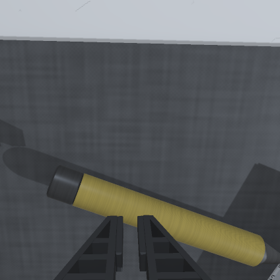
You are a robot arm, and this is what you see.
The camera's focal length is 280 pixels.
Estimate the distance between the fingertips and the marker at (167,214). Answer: 0.035 meters
